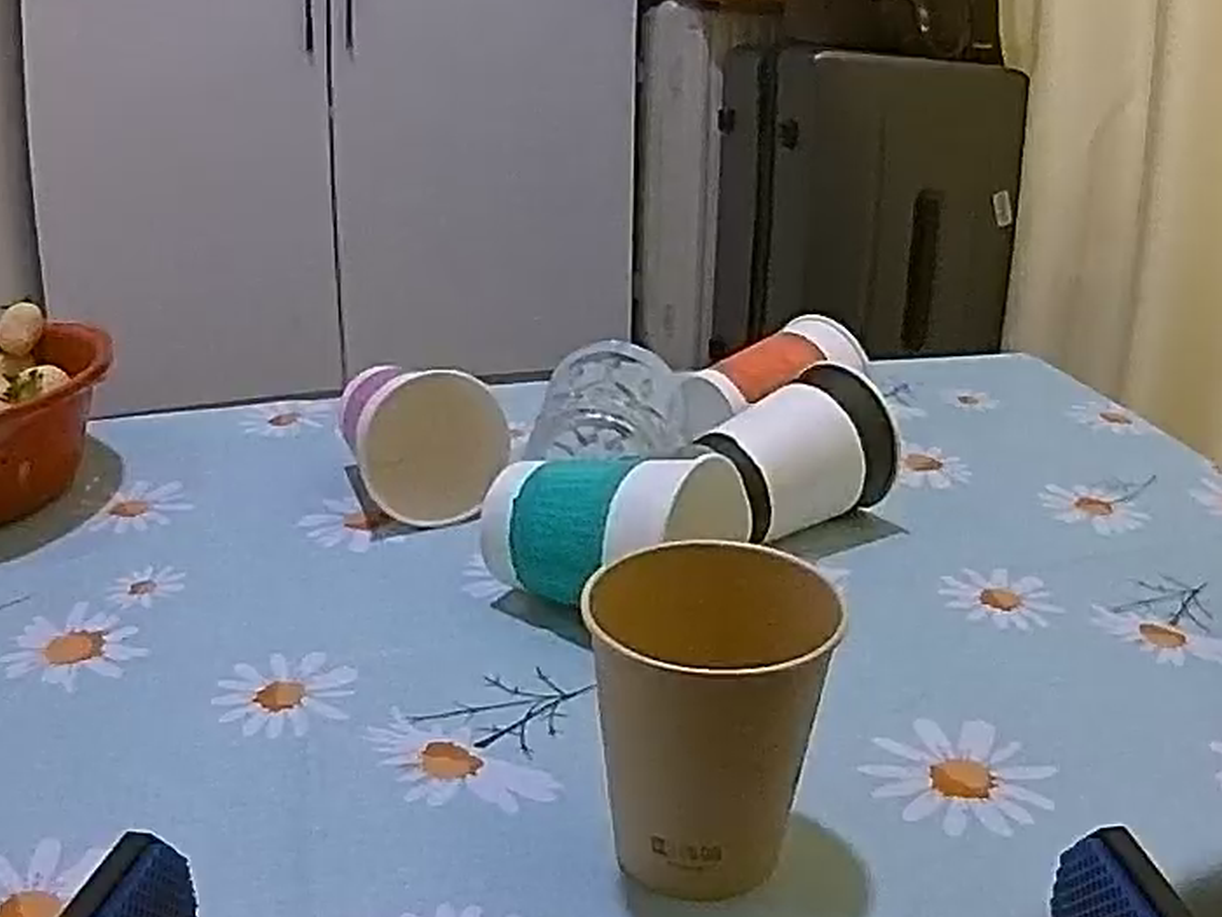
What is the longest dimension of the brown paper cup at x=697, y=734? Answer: I'd say 102 millimeters.
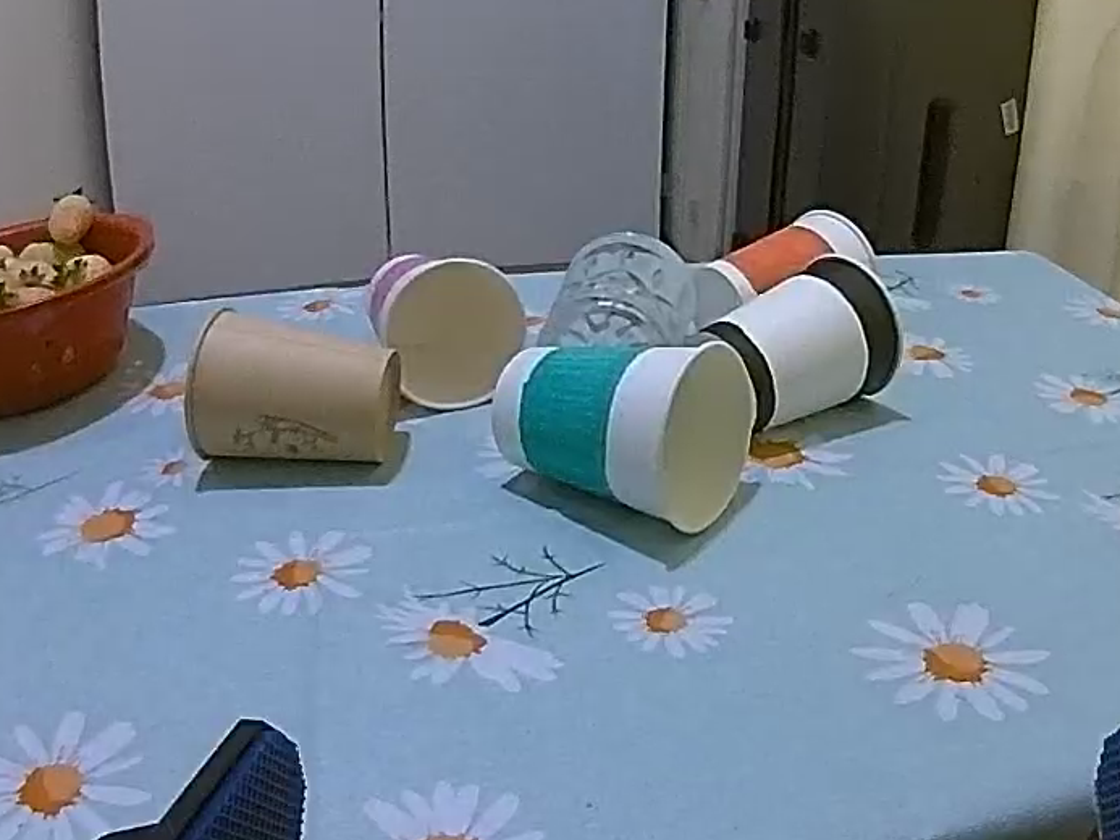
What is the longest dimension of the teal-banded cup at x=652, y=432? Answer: I'd say 106 millimeters.
